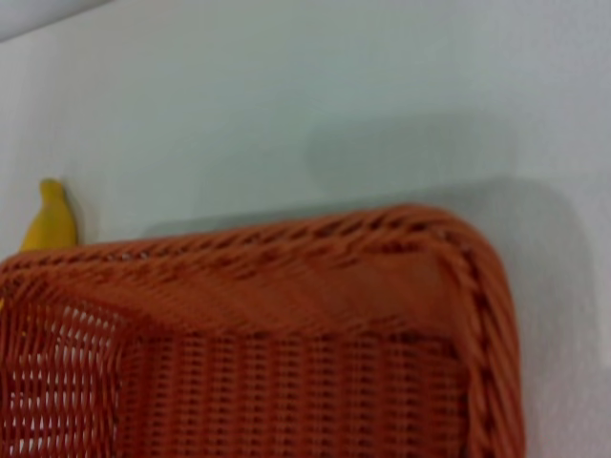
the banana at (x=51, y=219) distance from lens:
15.4 in
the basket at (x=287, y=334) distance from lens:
11.9 in
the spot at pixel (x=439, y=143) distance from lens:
11.4 in
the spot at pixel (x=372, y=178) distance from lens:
11.9 in
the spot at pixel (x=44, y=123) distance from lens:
19.0 in
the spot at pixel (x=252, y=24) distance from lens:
14.8 in
